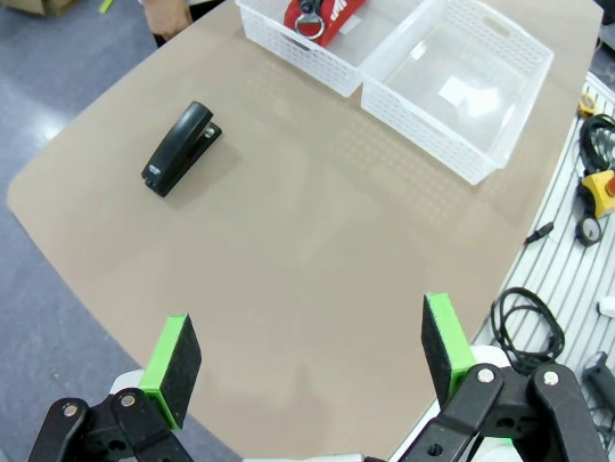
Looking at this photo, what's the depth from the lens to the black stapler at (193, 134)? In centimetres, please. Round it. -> About 49 centimetres from the camera.
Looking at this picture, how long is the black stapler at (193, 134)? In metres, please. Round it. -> My estimate is 0.12 metres.
